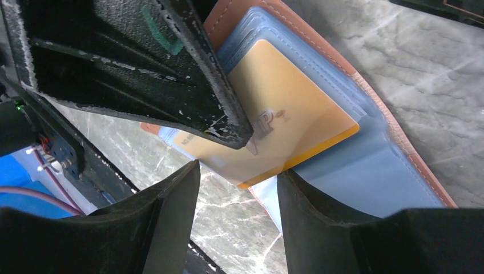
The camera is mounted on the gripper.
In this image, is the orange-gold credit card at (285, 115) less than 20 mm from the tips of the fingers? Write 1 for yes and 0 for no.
0

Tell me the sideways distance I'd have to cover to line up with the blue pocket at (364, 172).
Right by 59 mm

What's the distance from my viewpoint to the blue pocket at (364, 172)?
110 mm

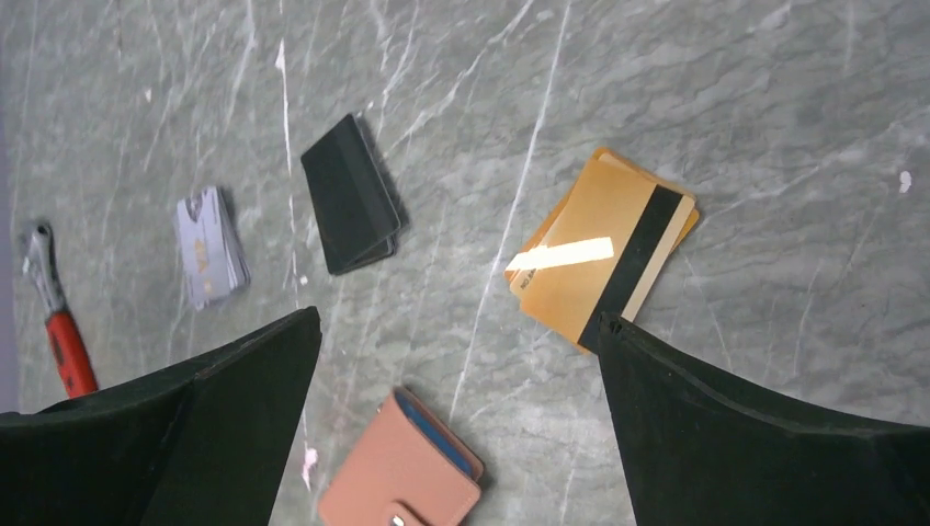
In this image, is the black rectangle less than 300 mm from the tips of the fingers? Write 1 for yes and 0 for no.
1

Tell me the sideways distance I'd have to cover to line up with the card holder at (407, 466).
Left by 33 mm

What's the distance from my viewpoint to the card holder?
275 mm

